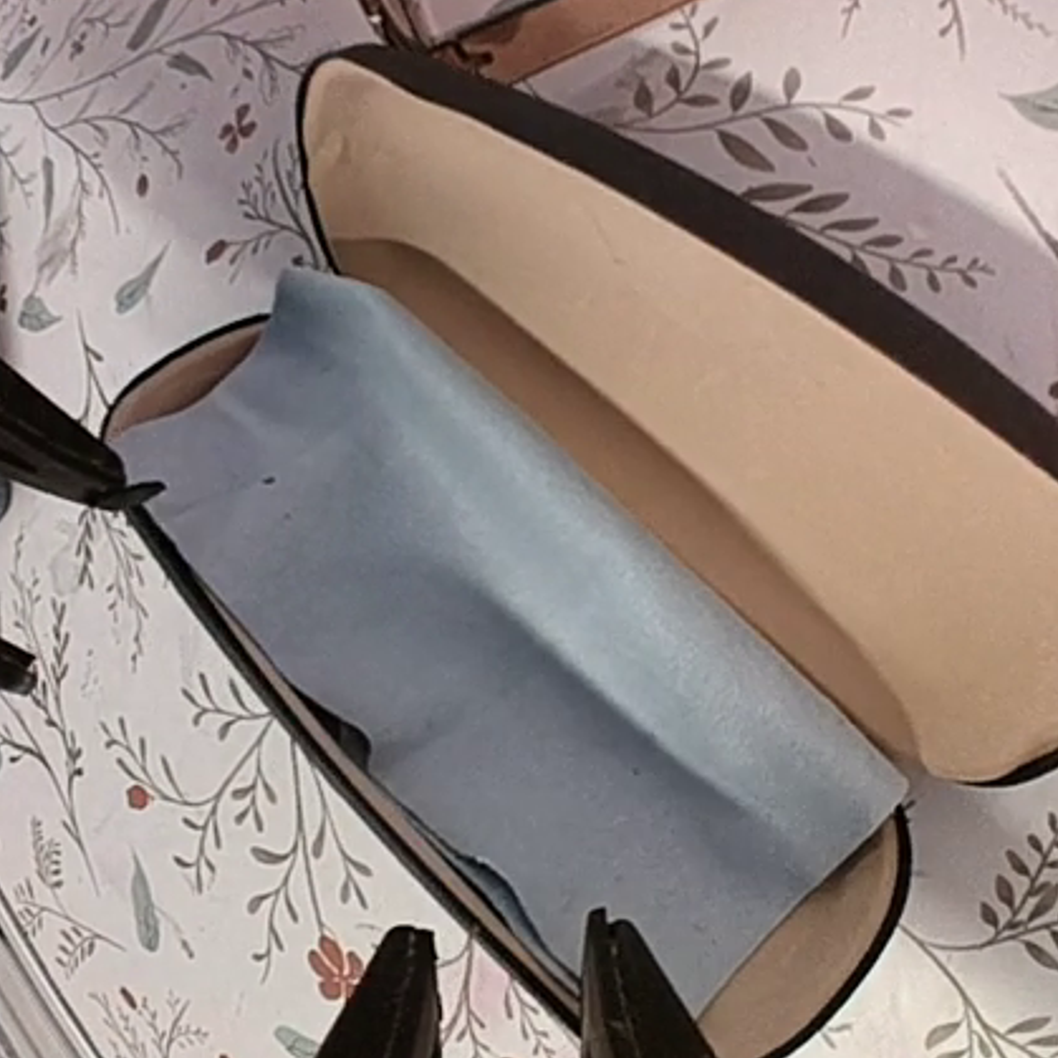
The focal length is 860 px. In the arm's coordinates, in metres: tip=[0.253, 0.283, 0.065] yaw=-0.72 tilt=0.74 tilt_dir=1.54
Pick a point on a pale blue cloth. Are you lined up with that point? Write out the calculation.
Pale blue cloth: at (561, 700)
Going straight down, the gripper lands at: (586, 904)
Offset right in the image: about -0.008 m
Offset up in the image: about 0.027 m
Image right, in the arm's axes = (cos(yaw), sin(yaw)) = (cos(-0.72), sin(-0.72)) = (0.752, -0.659)
Image up, in the arm's axes = (-sin(yaw), cos(yaw)) = (0.659, 0.752)
Move = offset right * image right + offset up * image up = -0.008 * (0.752, -0.659) + 0.027 * (0.659, 0.752) = (0.012, 0.026) m
Goal = tip + move = (0.253, 0.283) + (0.012, 0.026) = (0.265, 0.309) m
Distance to move = sqrt(0.012^2 + 0.026^2) = 0.029 m
Lined up (within 0.02 m)? 0.029 >= 0.02, so no
